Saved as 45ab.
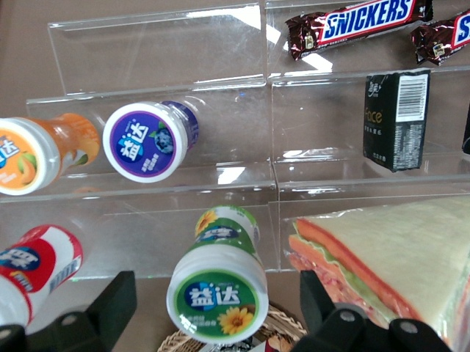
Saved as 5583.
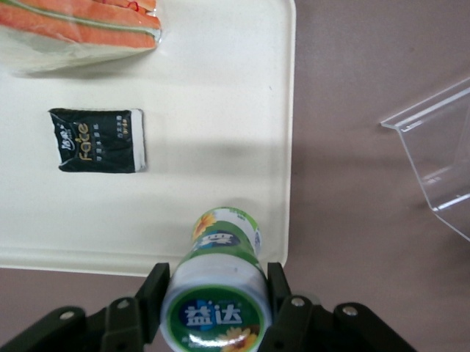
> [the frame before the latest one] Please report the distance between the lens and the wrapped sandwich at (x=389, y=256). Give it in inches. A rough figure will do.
6
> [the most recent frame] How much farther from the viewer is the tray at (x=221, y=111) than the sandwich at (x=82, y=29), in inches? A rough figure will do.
3
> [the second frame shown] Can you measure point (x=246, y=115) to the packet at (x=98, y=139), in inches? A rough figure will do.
5
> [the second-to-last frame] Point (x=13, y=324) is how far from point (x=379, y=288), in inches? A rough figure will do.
6
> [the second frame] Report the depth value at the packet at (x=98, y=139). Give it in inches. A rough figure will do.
9
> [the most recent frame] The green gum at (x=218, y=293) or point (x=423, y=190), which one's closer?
green gum at (x=218, y=293)
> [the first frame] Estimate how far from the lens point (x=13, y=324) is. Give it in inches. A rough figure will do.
4
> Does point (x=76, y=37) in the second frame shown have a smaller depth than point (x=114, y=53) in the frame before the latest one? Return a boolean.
true
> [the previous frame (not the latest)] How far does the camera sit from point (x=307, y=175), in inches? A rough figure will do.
14
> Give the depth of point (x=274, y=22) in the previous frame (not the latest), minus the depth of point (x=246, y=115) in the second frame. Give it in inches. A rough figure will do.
3
